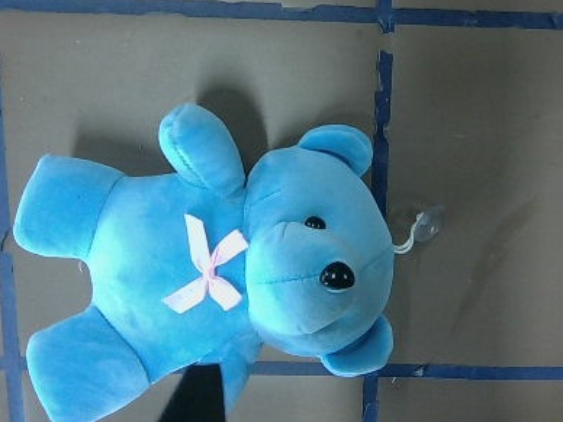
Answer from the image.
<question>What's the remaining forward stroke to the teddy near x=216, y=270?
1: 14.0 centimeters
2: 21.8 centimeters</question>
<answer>2</answer>
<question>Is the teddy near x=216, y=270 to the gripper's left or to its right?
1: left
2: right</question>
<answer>1</answer>
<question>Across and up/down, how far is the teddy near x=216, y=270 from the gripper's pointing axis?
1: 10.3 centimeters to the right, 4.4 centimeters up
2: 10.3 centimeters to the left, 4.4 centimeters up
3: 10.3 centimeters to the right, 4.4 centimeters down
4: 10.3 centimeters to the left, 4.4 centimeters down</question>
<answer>4</answer>
